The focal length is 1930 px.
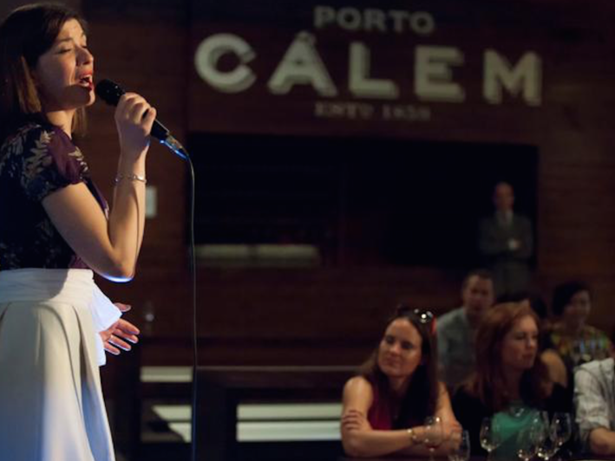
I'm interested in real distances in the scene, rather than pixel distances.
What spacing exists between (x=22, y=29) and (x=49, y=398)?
60 cm

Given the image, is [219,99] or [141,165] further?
[219,99]

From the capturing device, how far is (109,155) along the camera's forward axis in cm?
1165

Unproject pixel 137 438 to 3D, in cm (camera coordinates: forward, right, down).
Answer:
(859, -76, 92)

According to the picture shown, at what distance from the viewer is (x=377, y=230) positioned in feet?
45.2

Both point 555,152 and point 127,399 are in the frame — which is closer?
point 127,399

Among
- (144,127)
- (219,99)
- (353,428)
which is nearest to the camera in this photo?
(144,127)

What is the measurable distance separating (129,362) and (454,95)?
4529 millimetres

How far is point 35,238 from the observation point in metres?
3.05

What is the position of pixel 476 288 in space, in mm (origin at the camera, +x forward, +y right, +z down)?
(9135, 800, 273)

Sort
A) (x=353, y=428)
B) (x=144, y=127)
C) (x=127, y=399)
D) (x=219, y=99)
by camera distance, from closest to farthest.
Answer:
(x=144, y=127), (x=353, y=428), (x=127, y=399), (x=219, y=99)

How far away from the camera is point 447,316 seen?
30.4 ft

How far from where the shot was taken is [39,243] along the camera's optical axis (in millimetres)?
3049

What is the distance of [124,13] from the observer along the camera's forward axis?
11.6m

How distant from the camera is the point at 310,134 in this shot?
12323 mm

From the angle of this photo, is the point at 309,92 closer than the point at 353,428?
No

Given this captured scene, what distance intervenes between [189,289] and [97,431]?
8936mm

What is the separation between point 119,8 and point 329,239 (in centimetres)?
279

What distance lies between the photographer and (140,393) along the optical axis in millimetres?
8615

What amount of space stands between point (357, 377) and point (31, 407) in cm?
301

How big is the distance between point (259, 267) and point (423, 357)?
6.31 meters

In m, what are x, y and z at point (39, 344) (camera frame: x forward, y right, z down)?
(3.01, -0.42, 0.18)

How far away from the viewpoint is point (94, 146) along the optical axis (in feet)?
38.1
